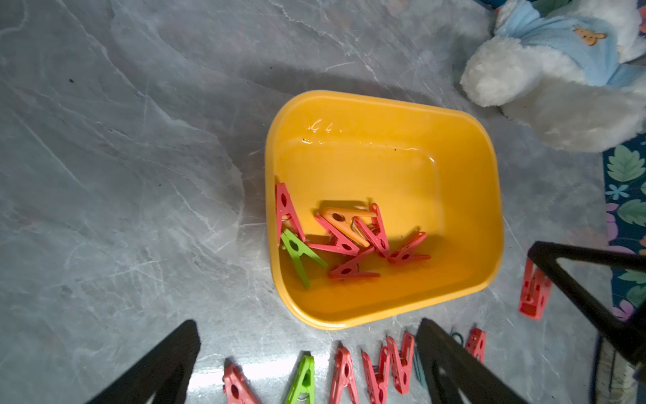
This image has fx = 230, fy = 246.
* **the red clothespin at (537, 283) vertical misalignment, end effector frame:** Down: 34 millimetres
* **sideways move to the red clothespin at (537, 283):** Right: 162 millimetres
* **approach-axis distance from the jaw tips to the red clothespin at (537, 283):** 58 millimetres
